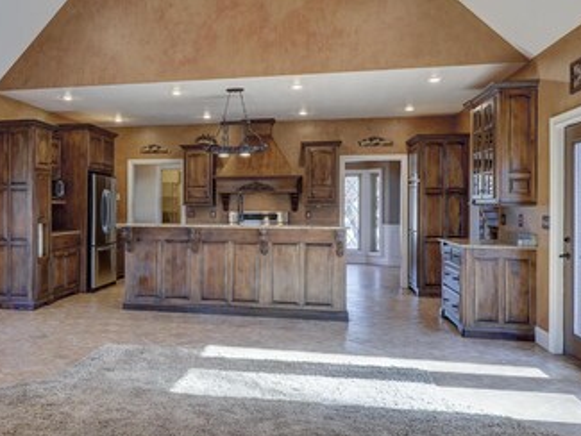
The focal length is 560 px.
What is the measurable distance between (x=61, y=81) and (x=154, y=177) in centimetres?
424

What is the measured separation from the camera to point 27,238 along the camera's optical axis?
676 cm

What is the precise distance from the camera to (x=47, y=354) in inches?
188

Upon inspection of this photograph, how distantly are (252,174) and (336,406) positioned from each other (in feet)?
19.7

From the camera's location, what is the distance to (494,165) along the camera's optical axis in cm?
628

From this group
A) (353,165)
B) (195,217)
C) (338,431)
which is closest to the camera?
(338,431)

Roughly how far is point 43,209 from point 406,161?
589cm

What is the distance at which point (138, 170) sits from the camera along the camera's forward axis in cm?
1049

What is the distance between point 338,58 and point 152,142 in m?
4.97

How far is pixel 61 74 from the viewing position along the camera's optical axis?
6.55m

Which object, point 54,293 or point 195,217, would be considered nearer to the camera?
point 54,293

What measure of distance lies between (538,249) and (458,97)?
292 centimetres

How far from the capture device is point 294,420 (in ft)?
11.7

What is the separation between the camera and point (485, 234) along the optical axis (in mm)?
7547

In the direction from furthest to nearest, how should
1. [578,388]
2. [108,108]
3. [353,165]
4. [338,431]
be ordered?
1. [353,165]
2. [108,108]
3. [578,388]
4. [338,431]

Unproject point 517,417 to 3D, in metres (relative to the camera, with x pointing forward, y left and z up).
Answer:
(3.93, -1.39, -1.26)

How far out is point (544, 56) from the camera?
19.6 ft

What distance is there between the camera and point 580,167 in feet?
17.7

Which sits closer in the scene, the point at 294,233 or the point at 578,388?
the point at 578,388

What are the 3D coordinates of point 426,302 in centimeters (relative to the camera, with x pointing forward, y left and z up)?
(830, -180, -117)

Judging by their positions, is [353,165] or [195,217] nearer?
[195,217]

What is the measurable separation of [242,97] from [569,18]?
386 cm

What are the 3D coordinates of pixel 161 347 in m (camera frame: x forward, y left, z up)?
(5.20, 1.23, -1.22)
